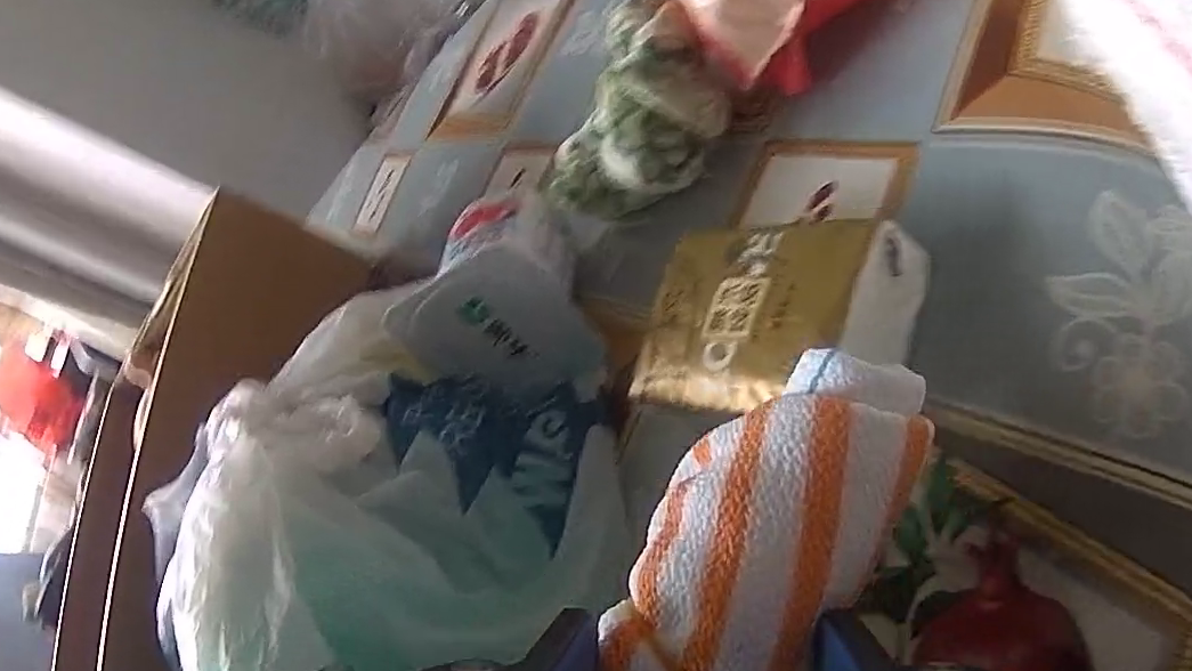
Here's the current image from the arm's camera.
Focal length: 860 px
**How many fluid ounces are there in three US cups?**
Three US cups equal 24 US fluid ounces.

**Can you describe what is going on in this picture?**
A tilted, slightly blurry view shows a cluttered surface with a patterned covering, with plastic bags, a gold packet and some scrunched fabric on it. A striped cloth is held up close to the camera at the bottom. A brown cardboard-like panel stands on the left, with a bright area behind it.

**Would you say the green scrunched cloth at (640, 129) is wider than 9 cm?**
no

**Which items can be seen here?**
There is an orange and white striped cloth, a white plastic bag, a gold packet, a green and white scrunched item, something red and a brown cardboard-like panel, all around a patterned table covering.

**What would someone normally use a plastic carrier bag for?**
It is normally used for carrying or storing shopping and other items.

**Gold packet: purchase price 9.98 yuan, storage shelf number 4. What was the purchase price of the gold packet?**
9.98 yuan

